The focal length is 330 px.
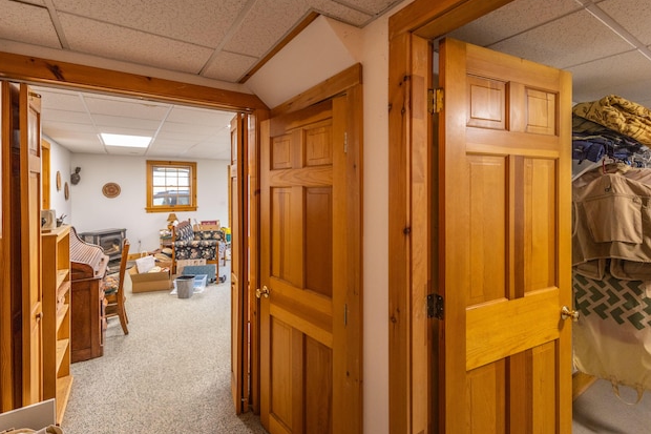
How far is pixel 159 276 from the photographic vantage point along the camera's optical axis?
17.1ft

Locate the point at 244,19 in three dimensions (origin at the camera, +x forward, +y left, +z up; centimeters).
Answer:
(142, 34, 84)

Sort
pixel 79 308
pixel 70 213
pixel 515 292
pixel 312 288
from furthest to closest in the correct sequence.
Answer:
1. pixel 70 213
2. pixel 79 308
3. pixel 312 288
4. pixel 515 292

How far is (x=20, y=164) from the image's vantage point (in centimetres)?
159

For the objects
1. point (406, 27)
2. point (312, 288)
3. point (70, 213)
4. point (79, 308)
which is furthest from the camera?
point (70, 213)

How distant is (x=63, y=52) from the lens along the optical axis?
5.53ft

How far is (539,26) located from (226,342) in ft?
11.7

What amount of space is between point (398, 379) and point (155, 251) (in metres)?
6.83

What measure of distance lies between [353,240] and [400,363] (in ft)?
1.72

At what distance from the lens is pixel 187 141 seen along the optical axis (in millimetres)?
5216

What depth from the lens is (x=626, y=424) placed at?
224cm

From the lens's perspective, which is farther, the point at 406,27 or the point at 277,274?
the point at 277,274

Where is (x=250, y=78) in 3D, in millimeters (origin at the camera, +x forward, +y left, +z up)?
(2067, 463, 857)

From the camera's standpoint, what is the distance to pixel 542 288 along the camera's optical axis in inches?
61.7

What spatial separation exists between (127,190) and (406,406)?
7.70 metres

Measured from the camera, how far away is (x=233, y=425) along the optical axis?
221cm

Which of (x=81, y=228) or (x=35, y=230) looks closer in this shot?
(x=35, y=230)

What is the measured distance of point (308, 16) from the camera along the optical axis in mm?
1389

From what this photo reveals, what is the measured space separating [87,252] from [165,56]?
2423mm

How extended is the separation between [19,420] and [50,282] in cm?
96

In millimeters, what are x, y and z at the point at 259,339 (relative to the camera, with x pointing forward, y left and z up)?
(2233, 437, -820)

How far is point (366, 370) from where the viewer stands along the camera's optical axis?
146 cm

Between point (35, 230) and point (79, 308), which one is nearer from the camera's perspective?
point (35, 230)
